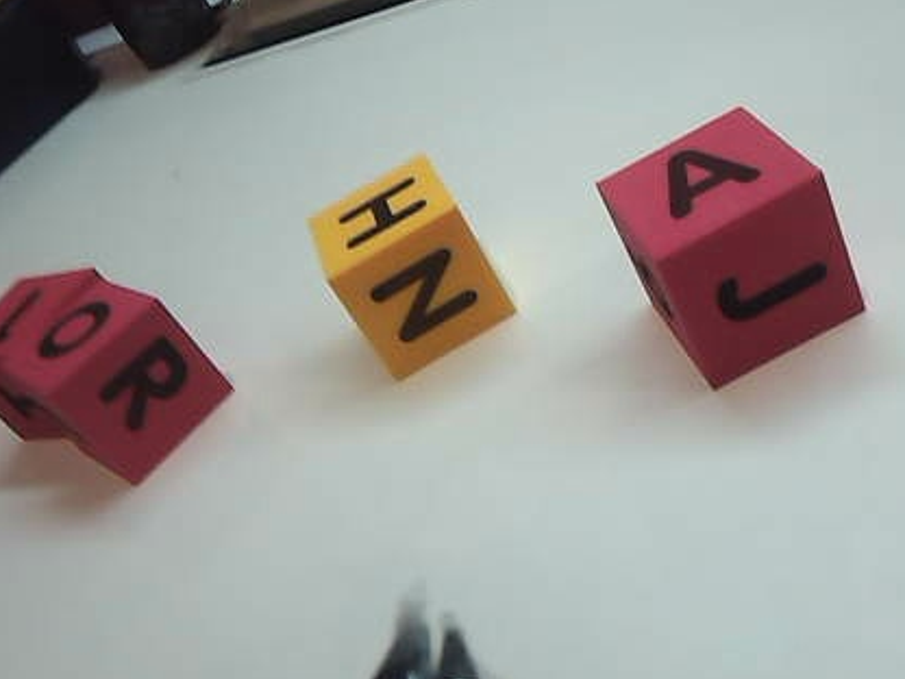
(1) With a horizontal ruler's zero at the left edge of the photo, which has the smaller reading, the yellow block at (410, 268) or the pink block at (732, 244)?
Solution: The yellow block
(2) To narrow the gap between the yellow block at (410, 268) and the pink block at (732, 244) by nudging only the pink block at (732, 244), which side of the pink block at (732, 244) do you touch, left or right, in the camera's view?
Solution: Right
